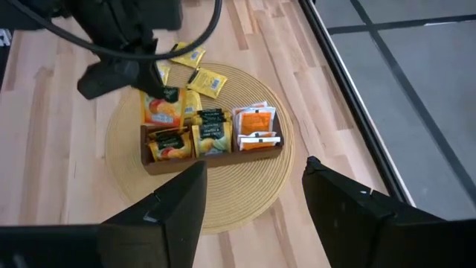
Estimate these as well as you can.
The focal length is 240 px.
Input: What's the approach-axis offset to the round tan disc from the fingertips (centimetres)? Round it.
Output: 29 cm
